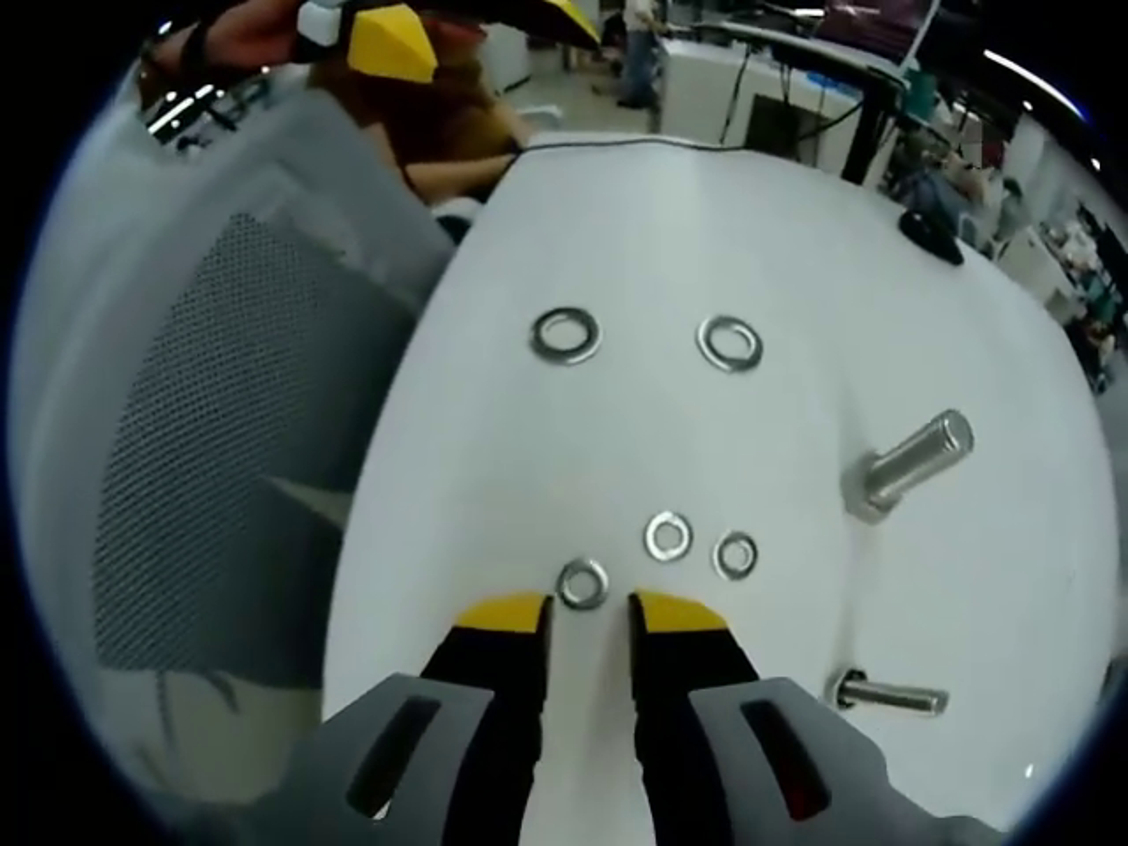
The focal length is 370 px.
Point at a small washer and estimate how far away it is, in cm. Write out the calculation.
Pixel: (577, 353)
Edge pixels: (531, 335), (600, 335)
Span in pixels = 600 - 531 = 69 px
True span ≈ 3.4 cm
Depth = focal length * true span / span in pixels = 370 * 3.4 / 69 = 18.2 cm
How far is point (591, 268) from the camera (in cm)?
20.6
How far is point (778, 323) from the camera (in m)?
0.183
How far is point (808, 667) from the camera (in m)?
0.107
